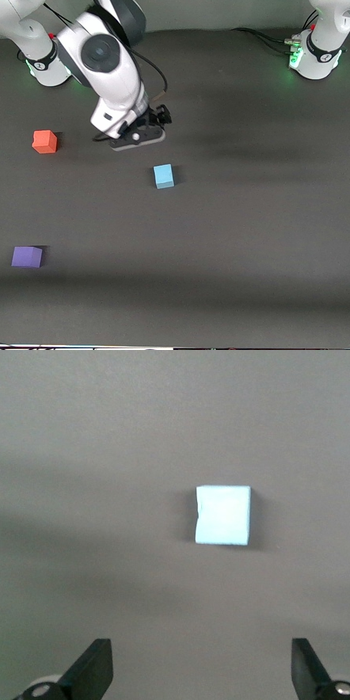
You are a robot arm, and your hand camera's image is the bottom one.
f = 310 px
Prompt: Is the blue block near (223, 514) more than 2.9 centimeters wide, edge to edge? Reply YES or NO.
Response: YES

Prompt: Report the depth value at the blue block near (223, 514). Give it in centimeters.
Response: 36.5 centimeters

